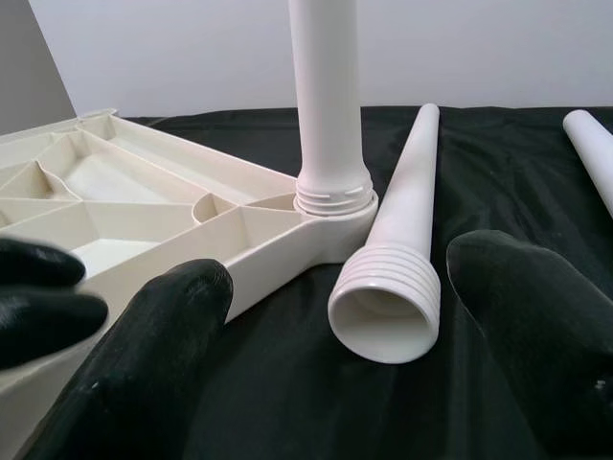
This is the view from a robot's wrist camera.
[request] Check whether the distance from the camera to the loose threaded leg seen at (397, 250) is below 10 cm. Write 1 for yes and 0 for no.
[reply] 0
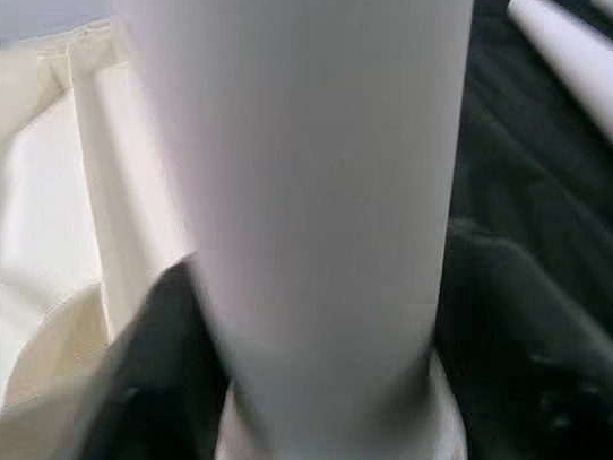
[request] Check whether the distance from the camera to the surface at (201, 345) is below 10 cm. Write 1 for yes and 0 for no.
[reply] 1
